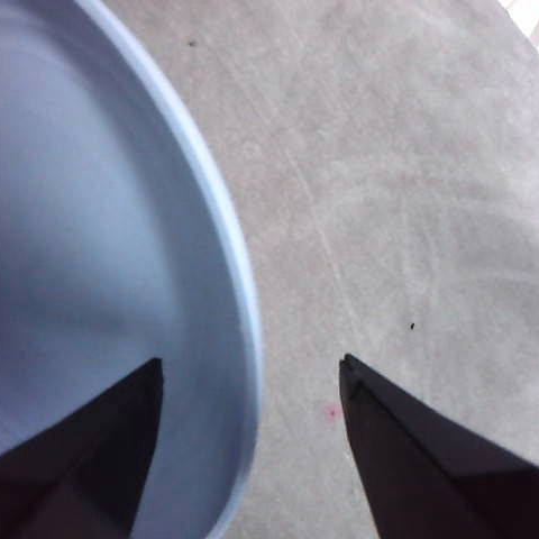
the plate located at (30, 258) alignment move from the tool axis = left 73 millimeters; up 16 millimeters
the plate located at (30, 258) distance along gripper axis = 52 millimeters
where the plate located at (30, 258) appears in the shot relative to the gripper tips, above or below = above
